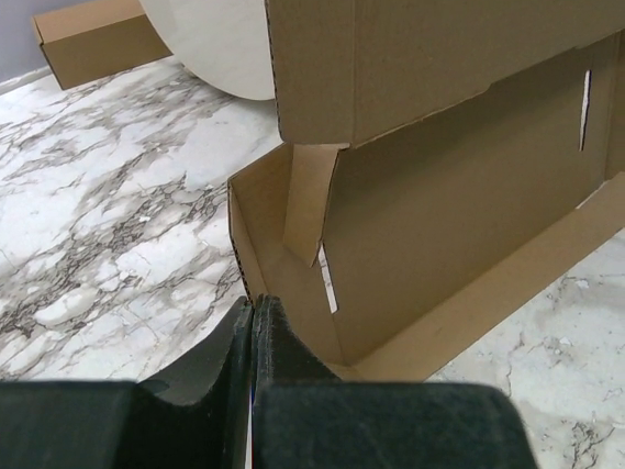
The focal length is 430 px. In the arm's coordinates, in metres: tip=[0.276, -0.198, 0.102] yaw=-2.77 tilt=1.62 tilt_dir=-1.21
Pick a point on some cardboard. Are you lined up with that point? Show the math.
Cardboard: at (96, 38)
Spot straight below the gripper: (284, 414)
Gap right in the picture: about -0.187 m
Gap up in the picture: about 0.391 m
Picture right, in the arm's axes = (cos(yaw), sin(yaw)) = (cos(-2.77), sin(-2.77)) = (-0.932, -0.363)
Picture up, in the arm's axes = (-sin(yaw), cos(yaw)) = (0.363, -0.932)
Move = gap right * picture right + gap up * picture up = -0.187 * (-0.932, -0.363) + 0.391 * (0.363, -0.932) = (0.316, -0.297) m
New position = tip + move = (0.276, -0.198) + (0.316, -0.297) = (0.592, -0.495) m
Length of the move = sqrt(0.316^2 + (-0.297)^2) = 0.434 m
Lined up (within 0.02 m)? 0.434 >= 0.02, so no
